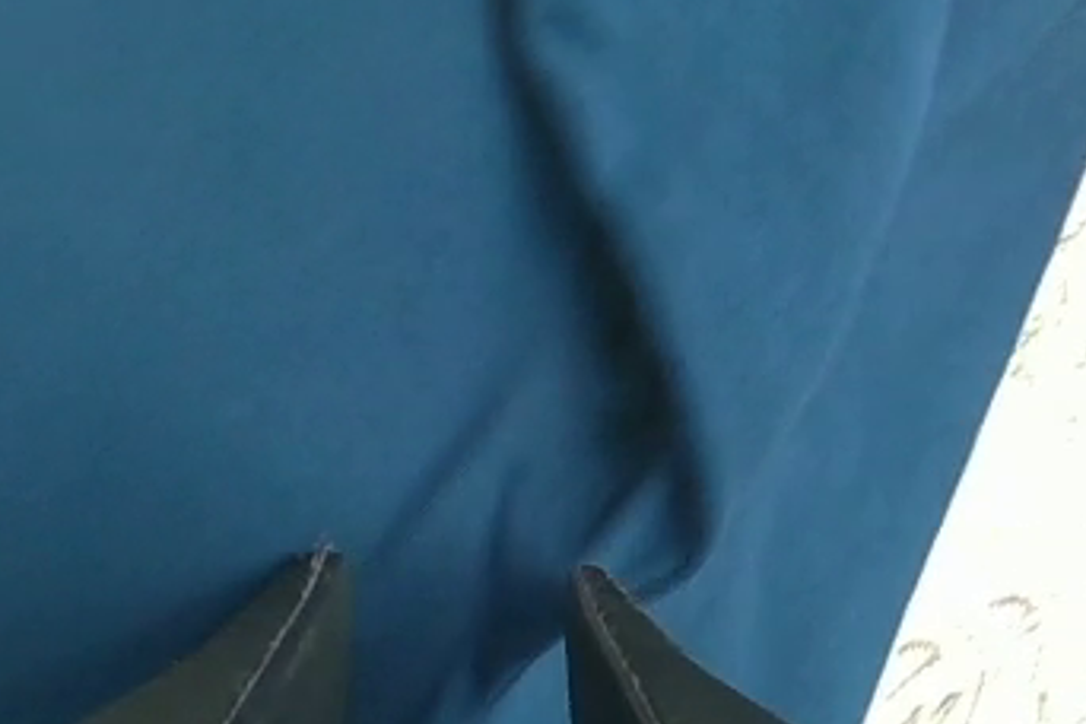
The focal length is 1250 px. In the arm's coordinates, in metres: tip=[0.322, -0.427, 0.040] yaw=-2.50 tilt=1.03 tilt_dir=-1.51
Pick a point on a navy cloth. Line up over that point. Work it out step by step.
Navy cloth: pixel (500, 131)
Spot straight below the gripper: (400, 577)
Gap right in the image ≈ 0.011 m
Gap up in the image ≈ 0.054 m
Image right, in the arm's axes = (cos(yaw), sin(yaw)) = (cos(-2.50), sin(-2.50)) = (-0.801, -0.598)
Image up, in the arm's axes = (-sin(yaw), cos(yaw)) = (0.598, -0.801)
Move = gap right × image right + gap up × image up = 0.011 × (-0.801, -0.598) + 0.054 × (0.598, -0.801) = (0.023, -0.050) m
Goal = tip + move = (0.322, -0.427) + (0.023, -0.050) = (0.345, -0.477) m
Length of the move = √(0.023² + (-0.050)²) = 0.055 m
Already lined up (within 0.02 m)? 0.055 ≥ 0.02, so no
